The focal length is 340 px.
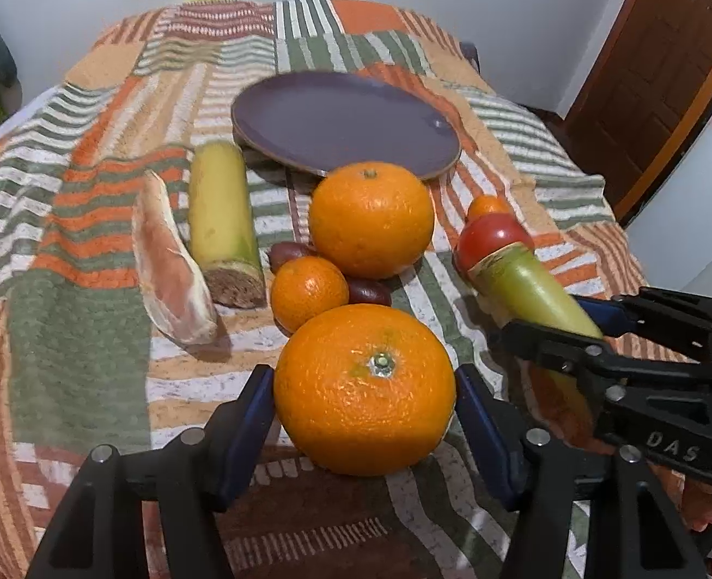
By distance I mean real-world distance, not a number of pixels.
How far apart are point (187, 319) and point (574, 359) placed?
0.504 ft

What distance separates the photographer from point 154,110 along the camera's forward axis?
0.804ft

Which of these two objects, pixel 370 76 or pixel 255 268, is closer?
pixel 255 268

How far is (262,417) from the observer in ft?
0.308

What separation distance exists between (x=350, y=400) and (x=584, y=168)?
2.272 metres

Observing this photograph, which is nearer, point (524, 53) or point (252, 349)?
point (252, 349)

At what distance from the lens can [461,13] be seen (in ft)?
3.593

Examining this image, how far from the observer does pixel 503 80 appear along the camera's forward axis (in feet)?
4.921

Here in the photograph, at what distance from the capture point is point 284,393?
0.329ft

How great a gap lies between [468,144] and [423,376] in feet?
0.881

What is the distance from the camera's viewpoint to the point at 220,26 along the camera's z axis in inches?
14.61

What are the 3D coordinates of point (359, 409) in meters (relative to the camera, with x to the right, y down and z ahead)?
(0.001, 0.034, 0.091)

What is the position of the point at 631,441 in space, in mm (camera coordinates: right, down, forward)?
(84, 48, 69)

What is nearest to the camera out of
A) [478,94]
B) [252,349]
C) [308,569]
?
[308,569]

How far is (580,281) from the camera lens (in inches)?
8.08

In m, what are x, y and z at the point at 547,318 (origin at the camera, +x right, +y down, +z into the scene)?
(0.087, 0.013, 0.134)

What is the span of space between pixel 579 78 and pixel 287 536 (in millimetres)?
2435

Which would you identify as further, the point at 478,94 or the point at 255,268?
the point at 478,94

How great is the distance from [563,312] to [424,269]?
0.289ft

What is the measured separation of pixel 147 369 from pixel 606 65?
7.723ft

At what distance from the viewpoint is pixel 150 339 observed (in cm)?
14.2

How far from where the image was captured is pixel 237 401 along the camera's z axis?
92mm

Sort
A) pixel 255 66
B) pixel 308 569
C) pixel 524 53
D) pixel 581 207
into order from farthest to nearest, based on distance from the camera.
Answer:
1. pixel 524 53
2. pixel 255 66
3. pixel 581 207
4. pixel 308 569
